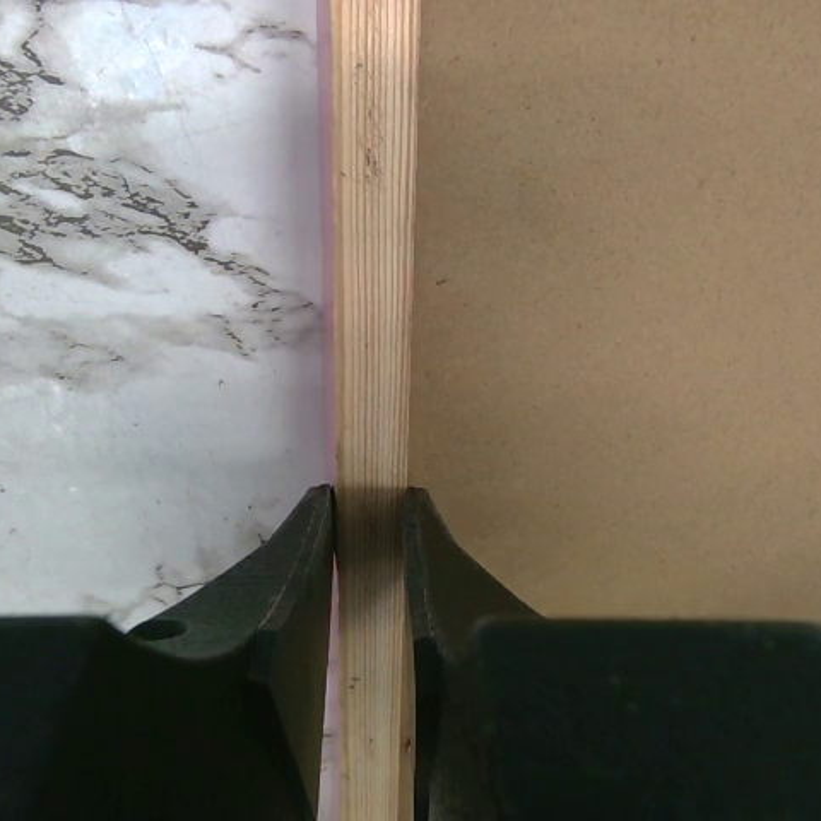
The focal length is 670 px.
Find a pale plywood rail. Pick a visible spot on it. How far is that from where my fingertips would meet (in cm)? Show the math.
Where the fingertips would meet: pixel (370, 504), depth ≈ 14.9 cm
Pale plywood rail: pixel (373, 33), depth ≈ 11.8 cm
Ahead = object depth - fingertip depth = 11.8 - 14.9 = -3.1 cm
Right of the fingertips ≈ 0.2 cm
Down from the fingertips ≈ -8.7 cm
Straight-line distance = sqrt(ahead^2 + right^2 + down^2) = sqrt((-3.1)^2 + 0.2^2 + (-8.7)^2) = 9.2 cm
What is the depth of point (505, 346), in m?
0.15
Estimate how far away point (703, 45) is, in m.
0.14
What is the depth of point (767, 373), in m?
0.17
